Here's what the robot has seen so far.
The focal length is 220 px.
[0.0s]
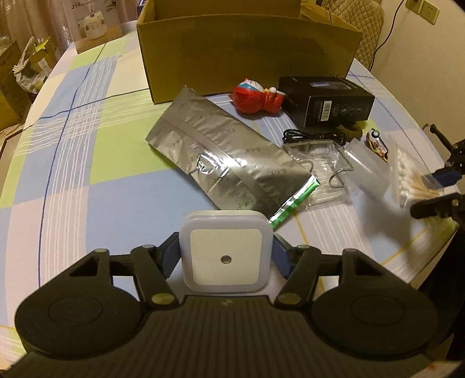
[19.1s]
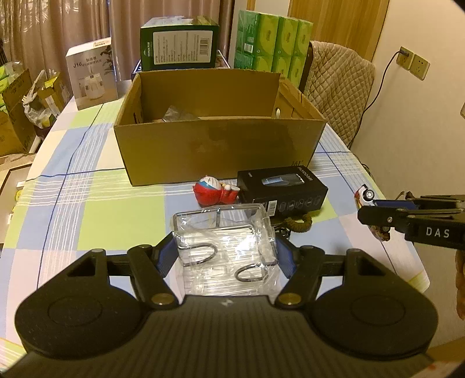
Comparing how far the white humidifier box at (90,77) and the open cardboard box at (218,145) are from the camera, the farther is the white humidifier box.
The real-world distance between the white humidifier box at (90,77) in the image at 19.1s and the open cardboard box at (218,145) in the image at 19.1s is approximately 45.3 centimetres.
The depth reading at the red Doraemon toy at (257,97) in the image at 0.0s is 25.6 centimetres.
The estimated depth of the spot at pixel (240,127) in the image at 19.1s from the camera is 30.2 centimetres.
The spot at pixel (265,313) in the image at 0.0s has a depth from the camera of 5.4 centimetres.
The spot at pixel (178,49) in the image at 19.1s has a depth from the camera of 46.7 centimetres.
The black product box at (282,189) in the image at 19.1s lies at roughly 30.9 centimetres from the camera.
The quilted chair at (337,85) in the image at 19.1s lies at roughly 76.7 centimetres from the camera.
